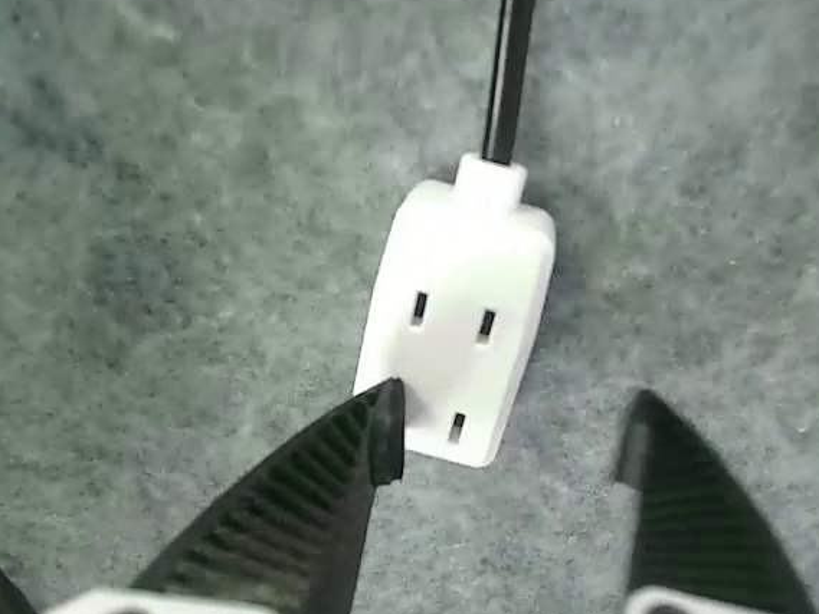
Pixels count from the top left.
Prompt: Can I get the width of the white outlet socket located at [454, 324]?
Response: about 3cm

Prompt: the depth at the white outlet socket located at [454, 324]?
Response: about 12cm

